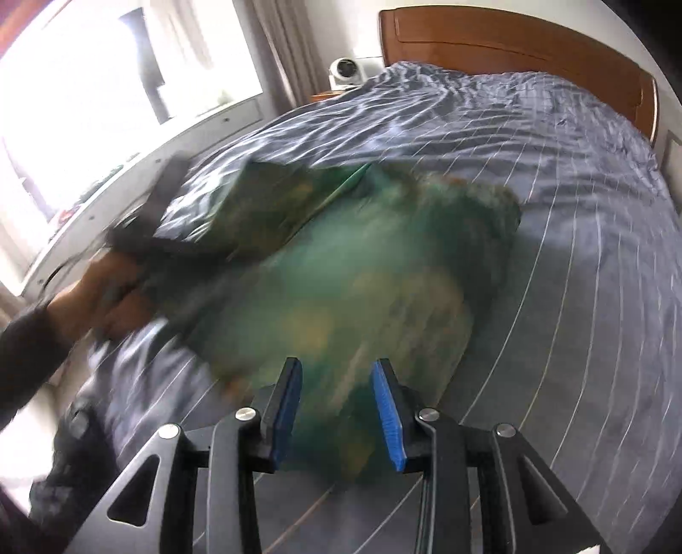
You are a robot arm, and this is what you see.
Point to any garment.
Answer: (x=341, y=272)
